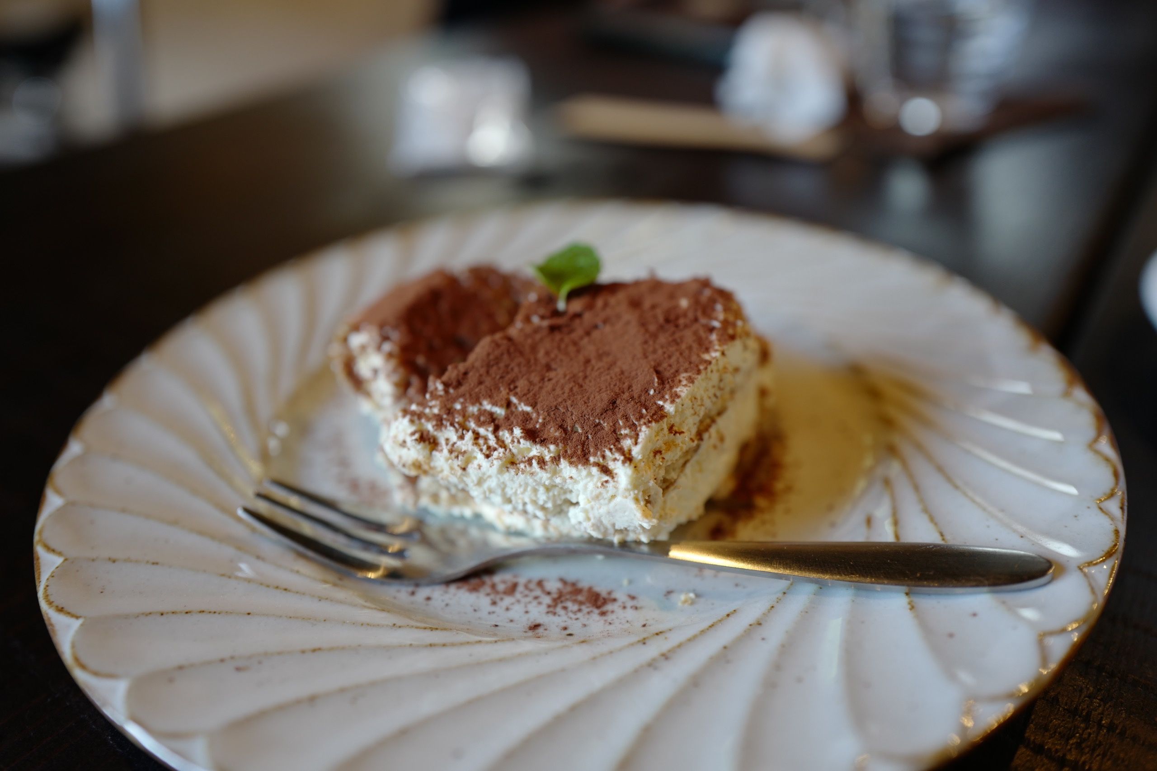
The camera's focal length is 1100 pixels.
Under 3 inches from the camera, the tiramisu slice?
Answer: No.
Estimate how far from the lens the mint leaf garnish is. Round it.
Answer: Roughly 10 inches.
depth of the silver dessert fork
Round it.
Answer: Roughly 9 inches.
